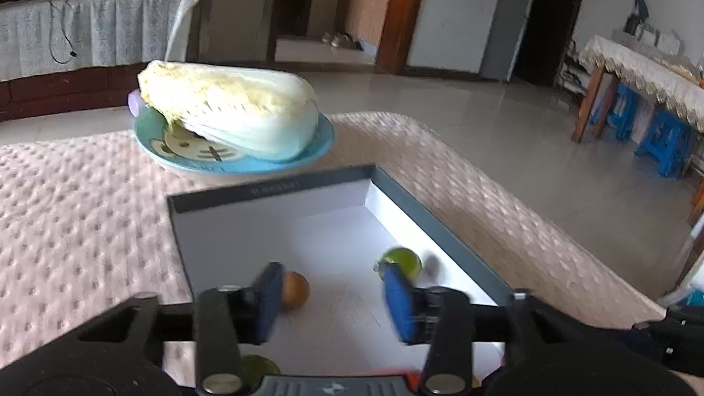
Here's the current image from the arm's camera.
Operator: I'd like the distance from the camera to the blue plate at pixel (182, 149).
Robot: roughly 0.360 meters
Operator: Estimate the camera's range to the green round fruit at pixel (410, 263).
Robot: roughly 0.247 meters
